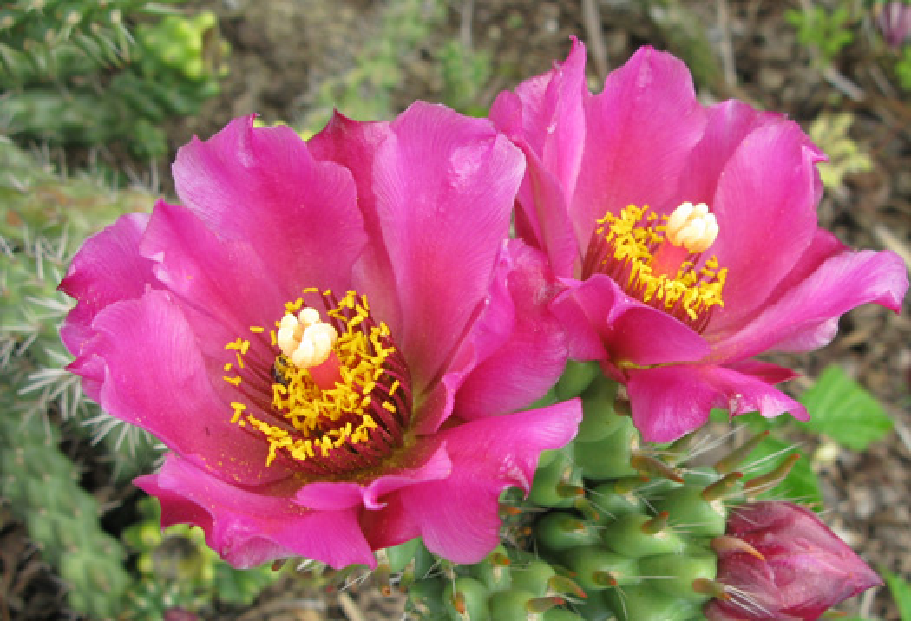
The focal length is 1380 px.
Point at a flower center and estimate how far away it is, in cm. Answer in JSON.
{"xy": [330, 387], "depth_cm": 19.6}
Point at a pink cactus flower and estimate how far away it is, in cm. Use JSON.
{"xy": [327, 339], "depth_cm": 18.7}
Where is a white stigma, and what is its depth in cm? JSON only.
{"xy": [306, 339], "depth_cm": 18.6}
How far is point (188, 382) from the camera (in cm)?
18.5
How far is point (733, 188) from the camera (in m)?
0.205
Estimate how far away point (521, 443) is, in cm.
16.6
